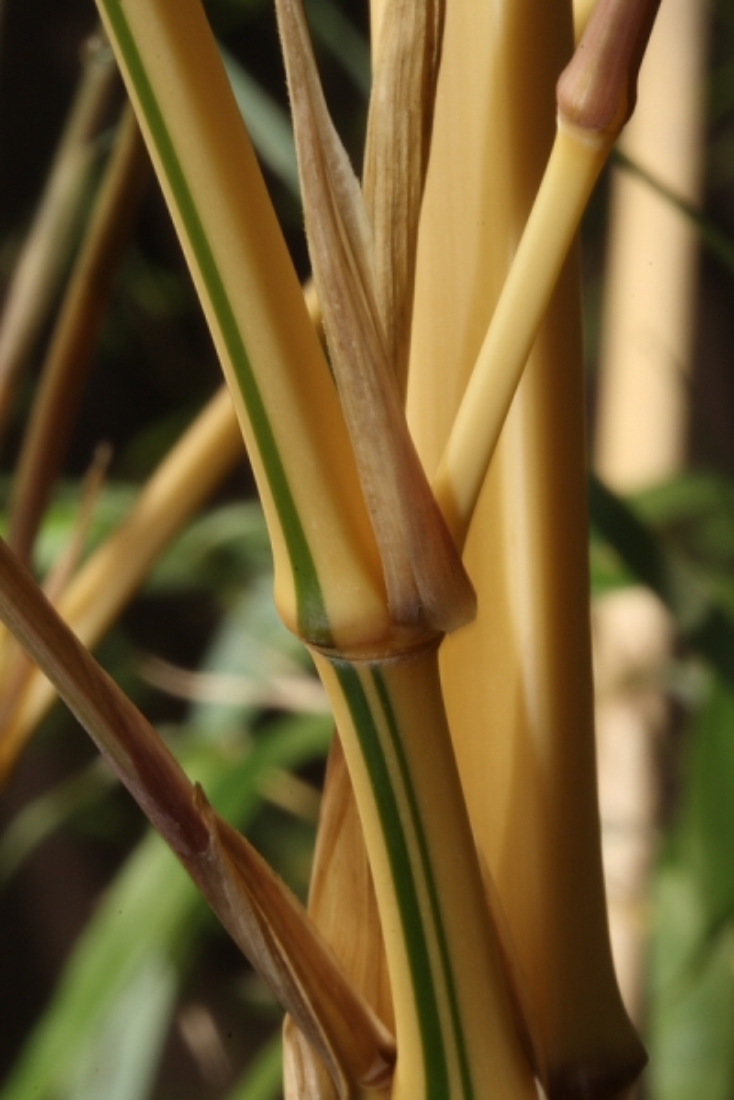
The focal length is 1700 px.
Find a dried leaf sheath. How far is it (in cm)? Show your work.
Pixel: (338, 923)
Edges: (327, 1099), (338, 739)
Apparent size = sqrt((338 - 327)^2 + (1099 - 739)^2) = 360 px
Real size ≈ 6.0 cm
Depth = focal length * real size / apparent size = 1700 * 6.0 / 360 = 28.3 cm
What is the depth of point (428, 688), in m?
0.244
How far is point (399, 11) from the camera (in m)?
0.247
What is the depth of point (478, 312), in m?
0.270
